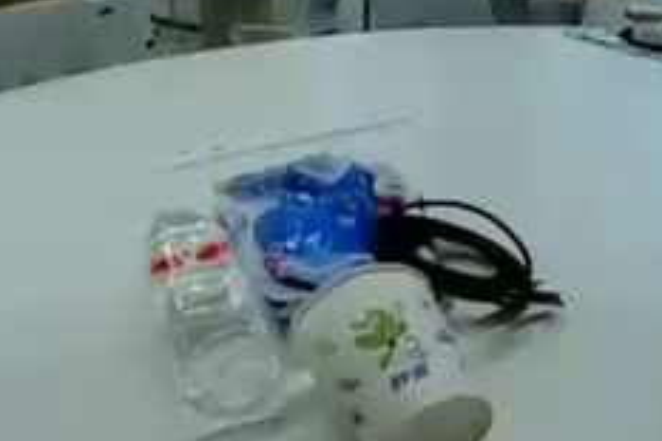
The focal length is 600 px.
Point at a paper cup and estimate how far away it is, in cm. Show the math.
Pixel: (379, 345)
Edge pixels: (330, 404), (457, 340)
Size in pixels = √((457 - 330)² + (404 - 340)²) = 142 px
Real size ≈ 6.0 cm
Distance = focal length · real size / size in pixels = 600 · 6.0 / 142 = 25.4 cm
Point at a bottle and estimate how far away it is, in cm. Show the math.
Pixel: (225, 351)
Edge pixels: (165, 326), (258, 302)
Size in pixels = √((258 - 165)² + (326 - 302)²) = 96 px
Real size ≈ 5.2 cm
Distance = focal length · real size / size in pixels = 600 · 5.2 / 96 = 32.5 cm
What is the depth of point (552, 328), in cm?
34.1
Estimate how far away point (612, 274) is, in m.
0.391
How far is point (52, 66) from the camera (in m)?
1.079
